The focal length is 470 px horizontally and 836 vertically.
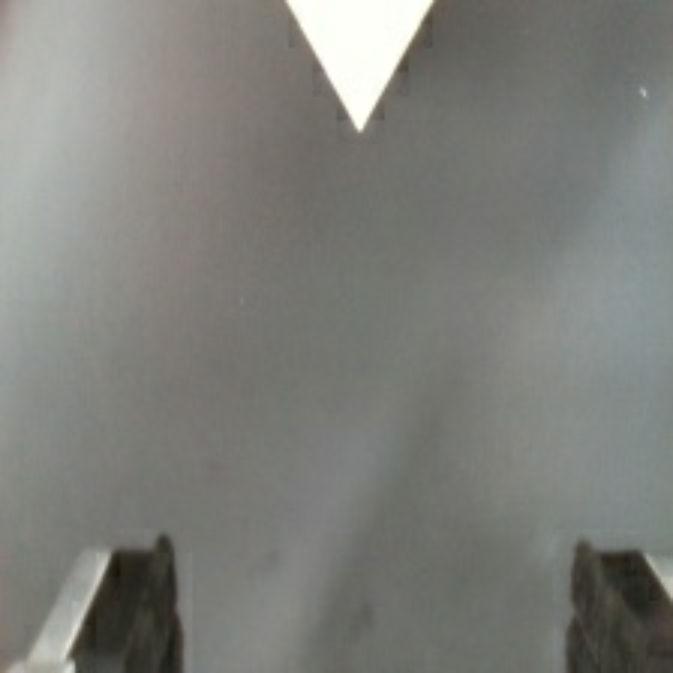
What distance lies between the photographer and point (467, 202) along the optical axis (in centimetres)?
15.4

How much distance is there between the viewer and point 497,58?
14.4 centimetres

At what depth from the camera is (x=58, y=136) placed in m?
0.149

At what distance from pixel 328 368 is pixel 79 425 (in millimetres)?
91

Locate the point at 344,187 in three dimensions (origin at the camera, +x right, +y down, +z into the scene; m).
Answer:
(0.001, -0.026, 0.153)

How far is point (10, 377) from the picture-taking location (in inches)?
6.60

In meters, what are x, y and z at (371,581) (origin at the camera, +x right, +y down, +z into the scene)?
(0.012, 0.056, 0.188)

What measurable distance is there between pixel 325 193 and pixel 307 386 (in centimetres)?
4.0

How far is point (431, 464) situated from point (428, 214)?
54 millimetres

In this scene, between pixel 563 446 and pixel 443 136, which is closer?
pixel 443 136

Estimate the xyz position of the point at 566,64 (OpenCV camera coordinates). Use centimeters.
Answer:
(6.8, -4.5, 14.4)

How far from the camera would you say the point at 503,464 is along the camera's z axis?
176 millimetres

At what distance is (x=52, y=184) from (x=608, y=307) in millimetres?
185

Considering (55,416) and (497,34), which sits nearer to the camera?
(497,34)

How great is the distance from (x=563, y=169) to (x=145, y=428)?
15.1 centimetres

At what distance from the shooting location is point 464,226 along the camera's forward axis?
15.6 cm

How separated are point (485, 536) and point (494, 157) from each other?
8.2 centimetres

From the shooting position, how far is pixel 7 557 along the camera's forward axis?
18.5 cm

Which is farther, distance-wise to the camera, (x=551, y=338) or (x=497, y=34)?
(x=551, y=338)

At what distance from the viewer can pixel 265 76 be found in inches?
5.71

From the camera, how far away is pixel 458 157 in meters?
0.151
